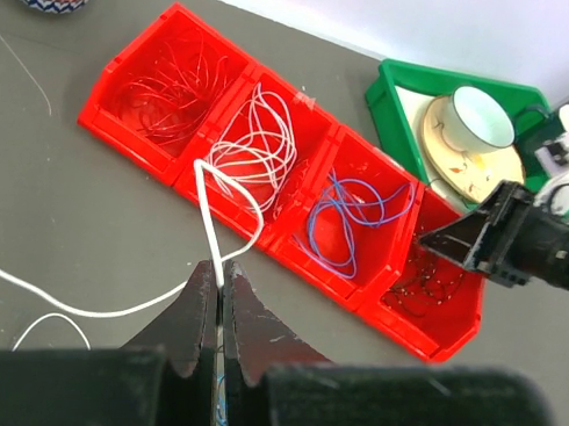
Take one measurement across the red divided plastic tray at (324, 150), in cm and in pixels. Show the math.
Actual span ≈ 47.6 cm
Edge pixels: (118, 56), (480, 310)
Span in the image = √((480 - 118)² + (310 - 56)²) = 442 px
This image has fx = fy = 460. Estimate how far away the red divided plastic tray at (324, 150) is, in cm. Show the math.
Distance from the camera = focal length · actual span / span in the image = 460 · 47.6 / 442 = 49.5 cm
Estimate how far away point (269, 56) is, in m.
0.661
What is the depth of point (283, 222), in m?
0.470
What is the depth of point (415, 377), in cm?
3.3
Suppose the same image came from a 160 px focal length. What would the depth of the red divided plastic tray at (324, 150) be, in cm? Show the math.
Distance from the camera = focal length · actual span / span in the image = 160 · 47.6 / 442 = 17.2 cm
